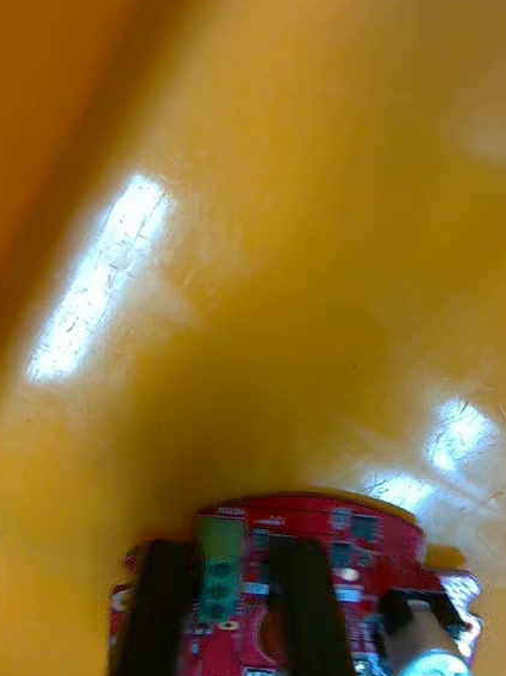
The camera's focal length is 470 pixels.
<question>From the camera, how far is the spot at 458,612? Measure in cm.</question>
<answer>It's about 11.6 cm away.</answer>
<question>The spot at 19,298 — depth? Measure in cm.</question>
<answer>Somewhere near 9.1 cm.</answer>
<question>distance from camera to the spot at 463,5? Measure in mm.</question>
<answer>Approximately 75 mm.</answer>
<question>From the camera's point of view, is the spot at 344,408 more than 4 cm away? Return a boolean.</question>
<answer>True</answer>
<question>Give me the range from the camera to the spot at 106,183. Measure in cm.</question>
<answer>It's about 8.3 cm away.</answer>
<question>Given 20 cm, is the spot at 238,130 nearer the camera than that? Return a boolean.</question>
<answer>True</answer>
